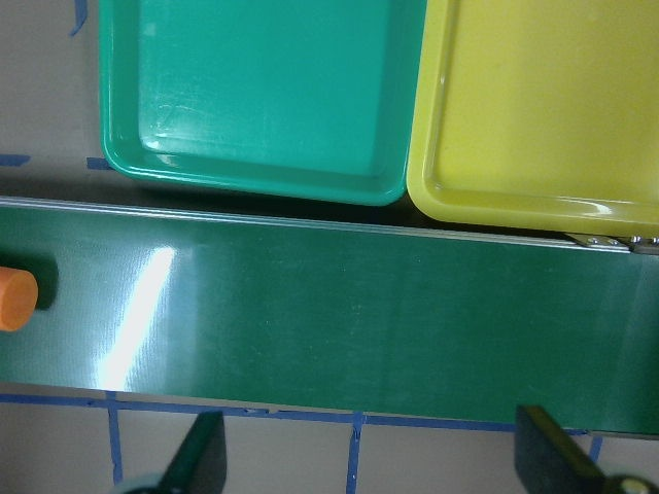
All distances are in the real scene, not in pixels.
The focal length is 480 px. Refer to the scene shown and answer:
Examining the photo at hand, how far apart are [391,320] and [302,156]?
154 millimetres

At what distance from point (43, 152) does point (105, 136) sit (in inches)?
2.91

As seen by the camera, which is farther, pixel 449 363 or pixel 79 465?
pixel 79 465

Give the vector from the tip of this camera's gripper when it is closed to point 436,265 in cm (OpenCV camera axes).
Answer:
(6.5, -4.4, 19.2)

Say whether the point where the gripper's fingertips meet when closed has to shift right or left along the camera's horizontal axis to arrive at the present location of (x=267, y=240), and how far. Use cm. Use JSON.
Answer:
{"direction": "left", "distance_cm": 5.9}

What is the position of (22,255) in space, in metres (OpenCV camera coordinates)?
(-0.234, 0.007, 0.361)

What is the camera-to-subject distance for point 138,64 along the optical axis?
1.265ft

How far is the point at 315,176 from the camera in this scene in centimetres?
39.8

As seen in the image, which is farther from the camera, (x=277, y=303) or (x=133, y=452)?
(x=133, y=452)

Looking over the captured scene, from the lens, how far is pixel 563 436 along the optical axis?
0.123 m

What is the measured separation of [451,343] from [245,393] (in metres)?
0.167

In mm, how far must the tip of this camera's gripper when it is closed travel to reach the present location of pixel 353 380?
223

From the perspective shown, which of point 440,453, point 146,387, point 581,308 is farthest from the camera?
point 440,453

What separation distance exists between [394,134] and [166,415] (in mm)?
350

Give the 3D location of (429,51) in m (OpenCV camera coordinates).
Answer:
(0.073, -0.144, 0.354)

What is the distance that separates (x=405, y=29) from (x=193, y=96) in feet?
0.583

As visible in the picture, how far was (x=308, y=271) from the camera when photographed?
1.169ft

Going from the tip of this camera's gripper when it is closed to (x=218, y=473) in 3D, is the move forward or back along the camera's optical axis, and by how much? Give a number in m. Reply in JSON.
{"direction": "back", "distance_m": 0.023}

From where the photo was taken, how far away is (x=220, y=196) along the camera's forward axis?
1.358ft

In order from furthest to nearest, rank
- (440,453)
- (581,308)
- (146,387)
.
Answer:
(440,453) → (146,387) → (581,308)

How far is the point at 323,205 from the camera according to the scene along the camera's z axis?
0.412 meters

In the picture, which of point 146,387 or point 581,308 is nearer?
point 581,308

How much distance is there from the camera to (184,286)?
0.363 m

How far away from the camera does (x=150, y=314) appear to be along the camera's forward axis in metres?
0.369

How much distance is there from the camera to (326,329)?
368mm

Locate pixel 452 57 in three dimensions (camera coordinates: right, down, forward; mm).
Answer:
(95, -149, 376)

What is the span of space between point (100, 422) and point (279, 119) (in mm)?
352
